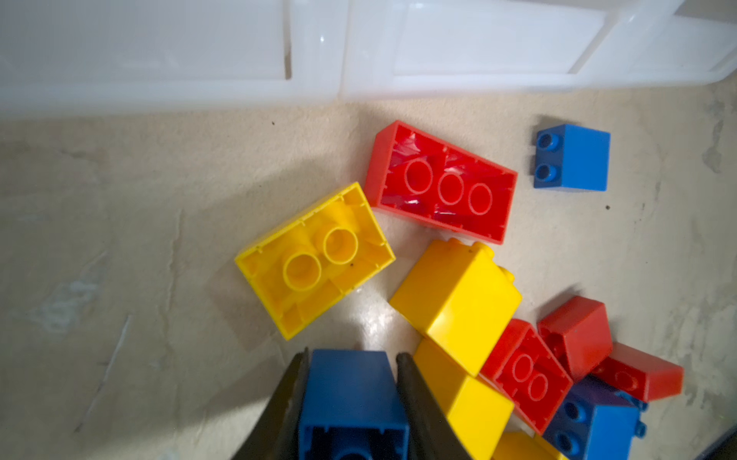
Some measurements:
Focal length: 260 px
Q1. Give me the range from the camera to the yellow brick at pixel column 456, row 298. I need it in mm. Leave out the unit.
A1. 100

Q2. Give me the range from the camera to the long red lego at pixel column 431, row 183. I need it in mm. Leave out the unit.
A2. 104

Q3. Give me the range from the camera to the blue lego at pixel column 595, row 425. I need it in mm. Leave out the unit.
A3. 131

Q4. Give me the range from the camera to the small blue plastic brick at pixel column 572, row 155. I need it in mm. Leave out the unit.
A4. 139

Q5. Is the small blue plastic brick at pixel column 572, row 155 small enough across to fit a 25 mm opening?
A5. No

